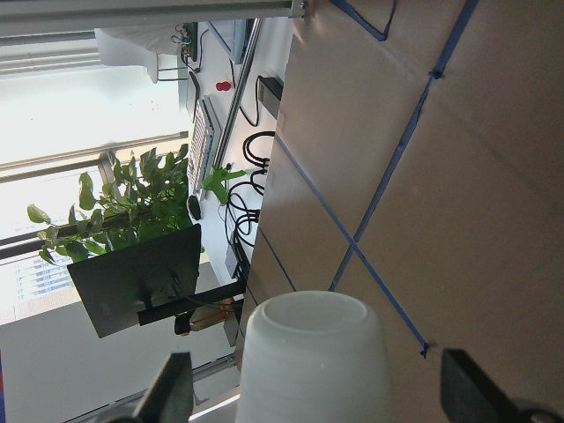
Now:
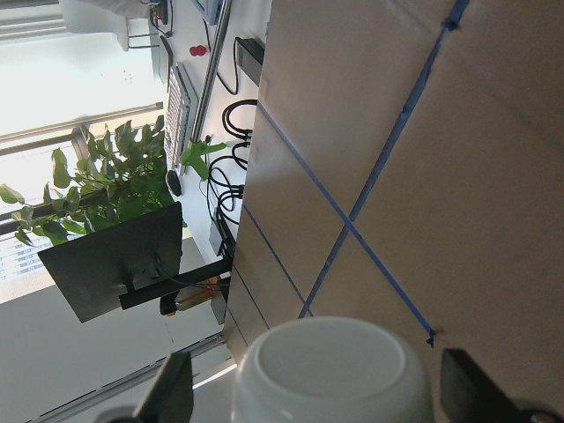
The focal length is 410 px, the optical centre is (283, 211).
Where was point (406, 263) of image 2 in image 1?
[403, 281]
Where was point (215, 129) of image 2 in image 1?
[236, 157]
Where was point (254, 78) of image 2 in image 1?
[273, 112]
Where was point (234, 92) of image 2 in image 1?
[255, 124]
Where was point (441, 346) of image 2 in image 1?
[433, 357]
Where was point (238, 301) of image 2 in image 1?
hidden
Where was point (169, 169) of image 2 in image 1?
[190, 194]
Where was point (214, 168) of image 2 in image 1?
[233, 194]
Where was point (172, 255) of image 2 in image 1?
[189, 274]
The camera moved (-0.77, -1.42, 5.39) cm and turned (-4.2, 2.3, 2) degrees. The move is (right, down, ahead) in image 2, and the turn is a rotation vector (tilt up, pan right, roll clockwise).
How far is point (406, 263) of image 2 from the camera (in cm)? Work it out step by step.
In image 1: (403, 281)
Lens distortion: small
Without the rotation = (403, 281) rotated by (4.2, -2.3, -2) degrees = (386, 246)
Disparity in x = 386 - 406 = -20 px
Pixels from centre = 386 - 283 = 103 px
Depth = (focal length * move right - pixels from centre * move ahead) / disparity = (410 * (-0.77) - 103 * 5.39) / (-20) = (-315.7 - 555.17) / (-20) = -870.87 / (-20) = 43.5 cm
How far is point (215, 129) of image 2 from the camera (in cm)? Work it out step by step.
In image 1: (236, 157)
Lens distortion: small
Without the rotation = (236, 157) rotated by (4.2, -2.3, -2) degrees = (216, 128)
Disparity in x = 216 - 215 = 1 px, too small to triangulate
Depth by eye: about 100.6 cm
